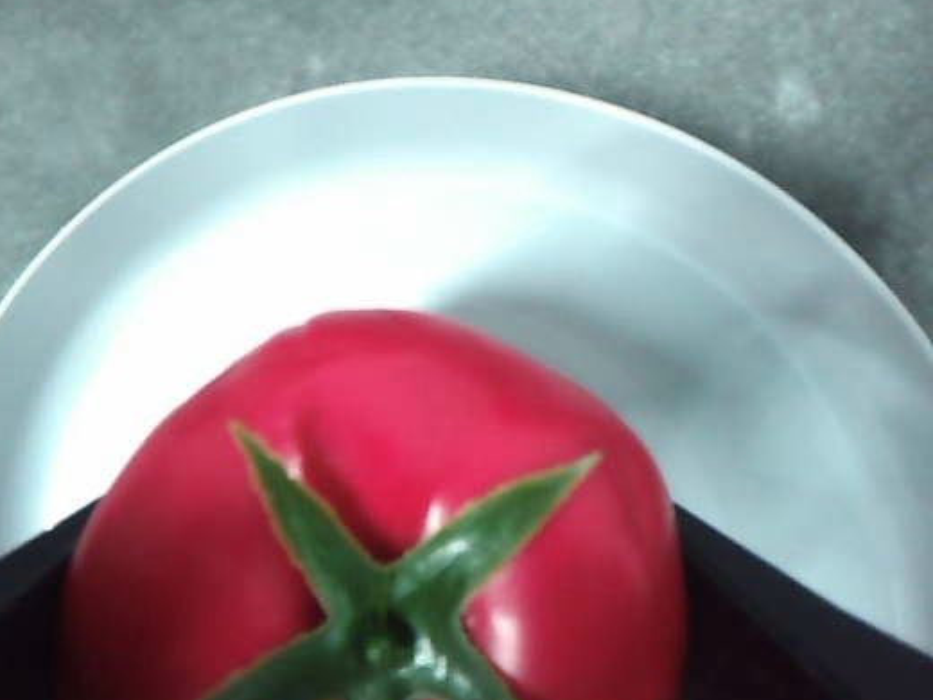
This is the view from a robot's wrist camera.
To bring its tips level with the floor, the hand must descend 0.030 meters.
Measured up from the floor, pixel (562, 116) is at 0.015 meters.
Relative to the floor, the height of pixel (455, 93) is 0.016 meters.
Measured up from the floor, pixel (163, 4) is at 0.000 meters.
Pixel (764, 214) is 0.015 meters above the floor.
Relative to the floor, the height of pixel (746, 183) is 0.017 meters.
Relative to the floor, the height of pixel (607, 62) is 0.000 meters.
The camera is 0.152 meters above the floor.
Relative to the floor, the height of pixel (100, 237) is 0.015 meters.
